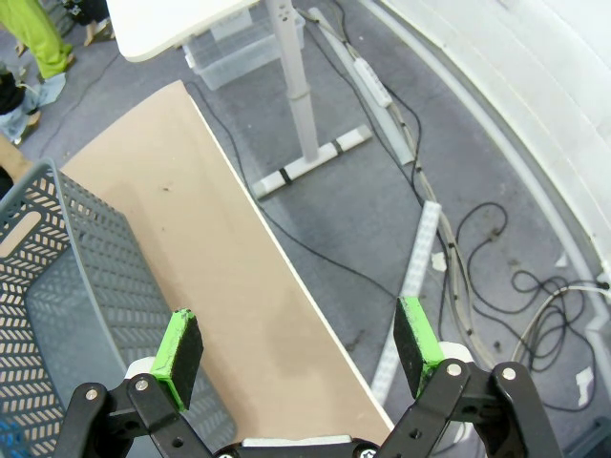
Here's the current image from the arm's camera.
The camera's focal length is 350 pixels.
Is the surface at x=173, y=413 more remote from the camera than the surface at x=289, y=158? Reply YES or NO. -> NO
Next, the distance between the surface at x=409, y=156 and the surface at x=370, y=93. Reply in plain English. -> My estimate is 0.32 m.
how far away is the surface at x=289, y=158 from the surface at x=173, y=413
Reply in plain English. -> They're about 1.30 m apart.
